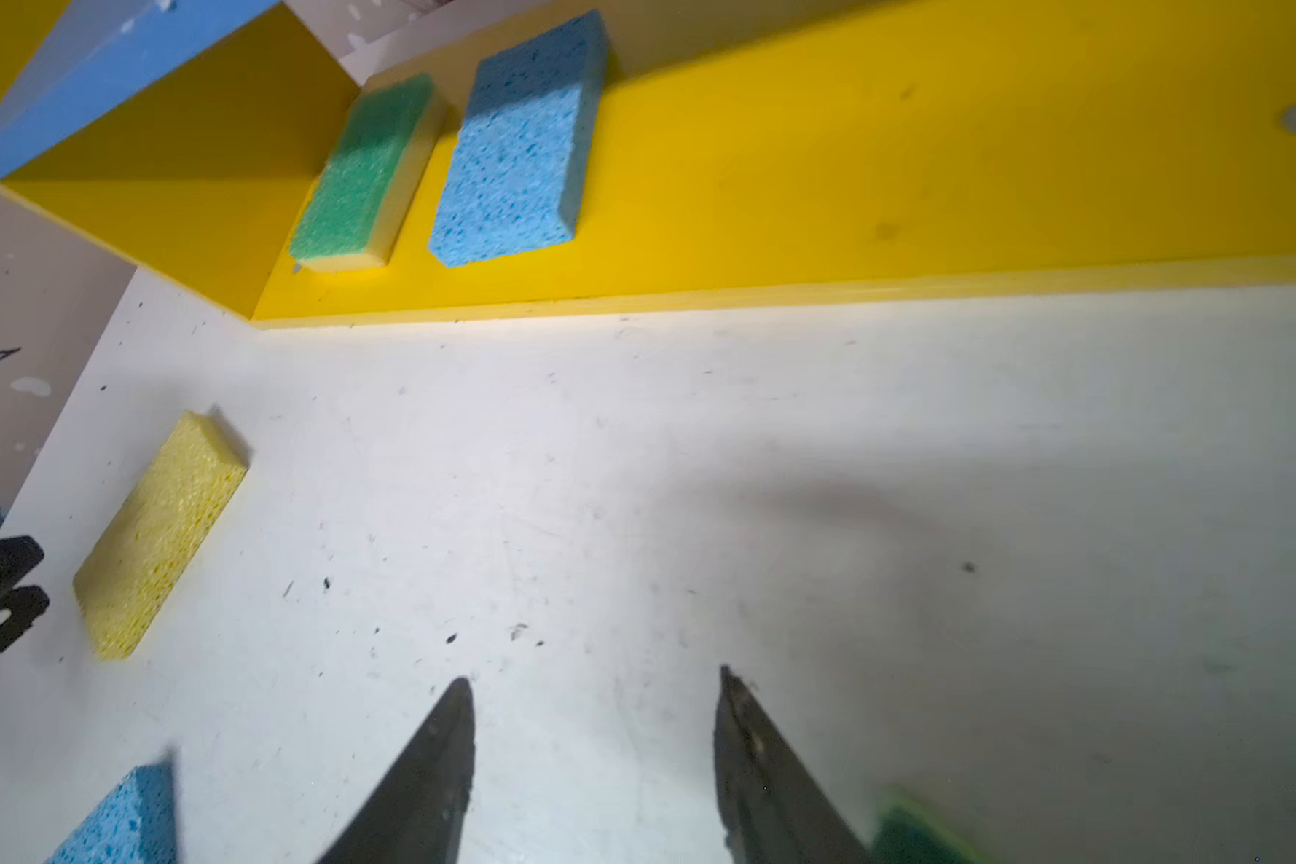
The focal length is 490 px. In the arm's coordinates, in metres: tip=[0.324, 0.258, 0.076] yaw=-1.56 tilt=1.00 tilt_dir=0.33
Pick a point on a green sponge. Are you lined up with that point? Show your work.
Green sponge: pixel (919, 833)
Spot straight below the gripper: (684, 691)
Offset right in the picture: about 0.054 m
Offset up in the picture: about -0.024 m
Picture right, in the arm's axes = (cos(yaw), sin(yaw)) = (cos(-1.56), sin(-1.56)) = (0.011, -1.000)
Picture up, in the arm's axes = (-sin(yaw), cos(yaw)) = (1.000, 0.011)
Move = offset right * picture right + offset up * picture up = 0.054 * (0.011, -1.000) + (-0.024) * (1.000, 0.011) = (-0.023, -0.054) m
Target = tip + move = (0.324, 0.258) + (-0.023, -0.054) = (0.301, 0.204) m
Distance to move = sqrt((-0.023)^2 + (-0.054)^2) = 0.059 m
Lined up (within 0.02 m)? 0.059 >= 0.02, so no
